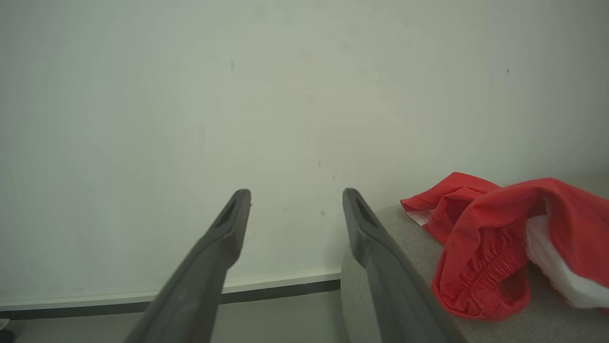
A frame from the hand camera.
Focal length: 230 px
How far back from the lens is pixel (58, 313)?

58 cm.

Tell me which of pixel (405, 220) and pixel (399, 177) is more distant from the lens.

Pixel (399, 177).

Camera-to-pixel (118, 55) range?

39 cm.

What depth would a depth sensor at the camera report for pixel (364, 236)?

8 cm.

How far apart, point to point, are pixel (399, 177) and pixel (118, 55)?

61 cm.

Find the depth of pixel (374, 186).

53 cm.

